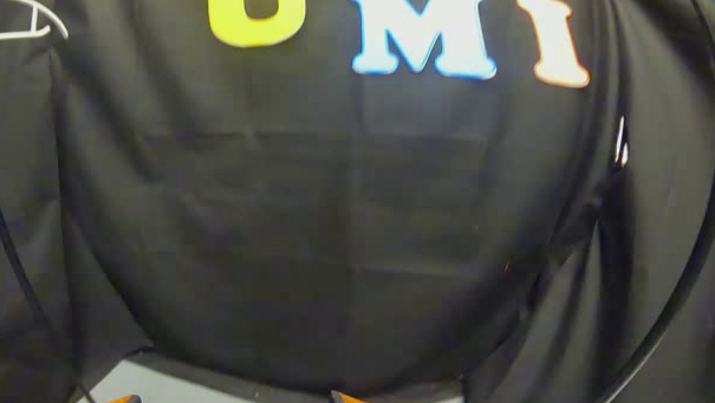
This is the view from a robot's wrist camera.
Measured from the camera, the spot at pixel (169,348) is 106 cm away.
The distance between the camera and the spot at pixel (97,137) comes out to 91 cm.
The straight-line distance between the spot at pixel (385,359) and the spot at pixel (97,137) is 115 cm.
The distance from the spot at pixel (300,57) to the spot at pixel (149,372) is 116 cm.
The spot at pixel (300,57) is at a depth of 91 cm.
